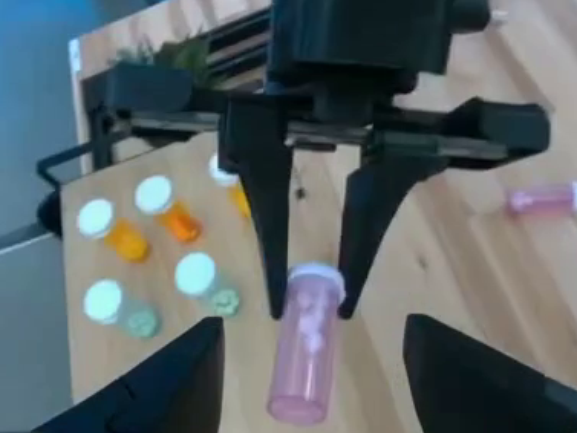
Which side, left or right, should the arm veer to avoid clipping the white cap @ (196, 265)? right
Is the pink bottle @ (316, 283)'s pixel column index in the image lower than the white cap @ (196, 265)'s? no
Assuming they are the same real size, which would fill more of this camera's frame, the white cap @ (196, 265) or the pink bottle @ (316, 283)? the pink bottle
